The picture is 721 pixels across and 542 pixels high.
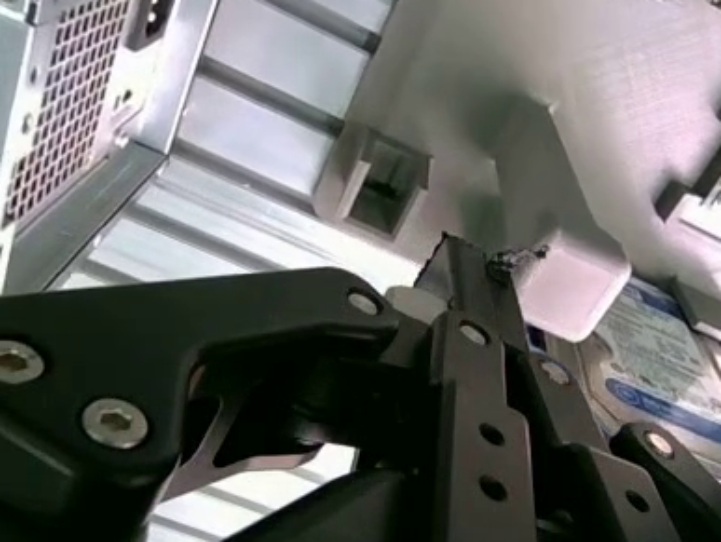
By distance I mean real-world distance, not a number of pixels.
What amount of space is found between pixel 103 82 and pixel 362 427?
0.192 m

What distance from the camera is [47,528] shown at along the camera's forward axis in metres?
0.071

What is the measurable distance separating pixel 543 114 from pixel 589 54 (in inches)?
1.28

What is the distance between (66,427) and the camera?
7.1cm

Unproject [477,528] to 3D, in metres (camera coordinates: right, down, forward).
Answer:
(0.012, 0.026, 0.074)

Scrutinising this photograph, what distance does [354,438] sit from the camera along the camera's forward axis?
0.365 ft

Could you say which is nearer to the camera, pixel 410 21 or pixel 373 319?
pixel 373 319

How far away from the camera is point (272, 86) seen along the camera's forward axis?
32.7cm

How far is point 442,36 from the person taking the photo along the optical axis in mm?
305

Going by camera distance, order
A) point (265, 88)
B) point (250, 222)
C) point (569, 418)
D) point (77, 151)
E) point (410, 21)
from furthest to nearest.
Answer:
point (250, 222) → point (265, 88) → point (410, 21) → point (77, 151) → point (569, 418)

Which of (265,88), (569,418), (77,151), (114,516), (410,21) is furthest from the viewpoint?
(265,88)

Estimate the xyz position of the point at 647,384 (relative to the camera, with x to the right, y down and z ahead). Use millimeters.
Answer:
(102, 40, 254)

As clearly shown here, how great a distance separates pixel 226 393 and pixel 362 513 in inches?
1.21

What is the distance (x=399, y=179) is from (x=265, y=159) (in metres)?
0.064

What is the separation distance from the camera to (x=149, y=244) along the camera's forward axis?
0.368 m

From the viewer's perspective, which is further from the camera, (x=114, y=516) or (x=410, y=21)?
(x=410, y=21)

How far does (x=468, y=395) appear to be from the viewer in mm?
98

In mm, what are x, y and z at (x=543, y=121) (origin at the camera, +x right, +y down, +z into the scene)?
(72, -59, 292)

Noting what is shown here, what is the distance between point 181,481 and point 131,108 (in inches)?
9.51

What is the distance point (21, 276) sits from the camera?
0.227m

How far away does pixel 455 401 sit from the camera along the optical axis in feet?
0.312

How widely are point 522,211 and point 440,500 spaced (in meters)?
0.168

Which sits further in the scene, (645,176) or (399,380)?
(645,176)
